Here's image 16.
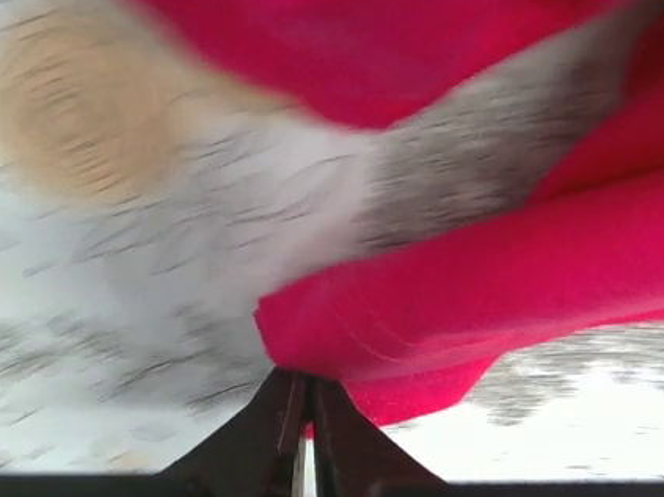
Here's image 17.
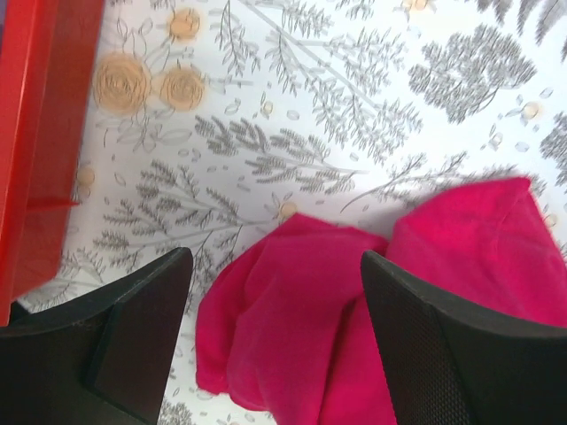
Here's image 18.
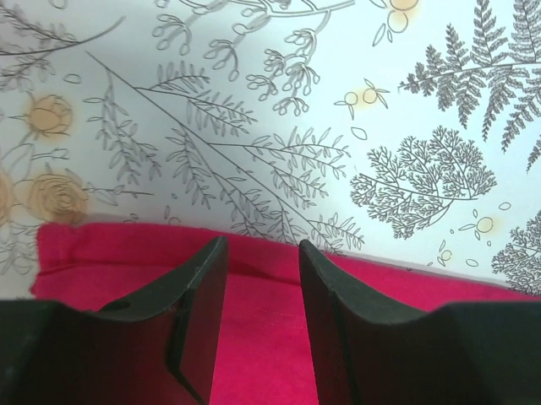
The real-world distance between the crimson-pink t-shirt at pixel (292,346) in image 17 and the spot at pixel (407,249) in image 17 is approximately 3.4 inches.
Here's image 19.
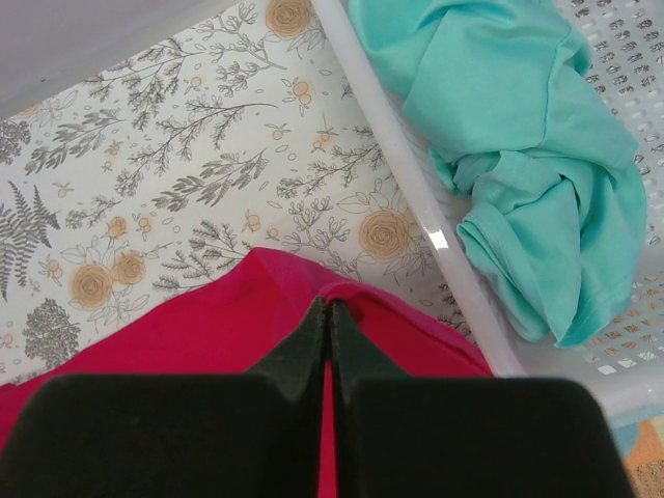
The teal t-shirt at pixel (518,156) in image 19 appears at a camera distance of 8.8 inches.
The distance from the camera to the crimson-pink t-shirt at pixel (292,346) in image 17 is 7.1 inches.
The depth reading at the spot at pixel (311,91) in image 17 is 8.6 inches.
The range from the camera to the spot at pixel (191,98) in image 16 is 4.8 inches.
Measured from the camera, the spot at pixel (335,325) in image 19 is 4.5 inches away.
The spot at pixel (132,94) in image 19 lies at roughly 14.2 inches from the camera.
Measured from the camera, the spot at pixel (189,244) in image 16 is 5.3 inches away.
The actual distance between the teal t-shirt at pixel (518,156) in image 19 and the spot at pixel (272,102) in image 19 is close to 8.1 inches.
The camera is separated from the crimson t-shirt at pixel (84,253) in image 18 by 6.4 inches.
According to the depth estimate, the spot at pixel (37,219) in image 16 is 5.2 inches from the camera.
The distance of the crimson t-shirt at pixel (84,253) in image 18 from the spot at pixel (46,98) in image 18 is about 2.9 inches.
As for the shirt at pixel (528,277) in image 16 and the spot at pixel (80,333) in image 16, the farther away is the spot at pixel (80,333) in image 16.
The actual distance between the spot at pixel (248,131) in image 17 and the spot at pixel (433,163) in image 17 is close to 4.8 inches.
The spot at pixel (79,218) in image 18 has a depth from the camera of 6.4 inches.
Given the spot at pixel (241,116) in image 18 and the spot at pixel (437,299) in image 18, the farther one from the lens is the spot at pixel (437,299) in image 18.
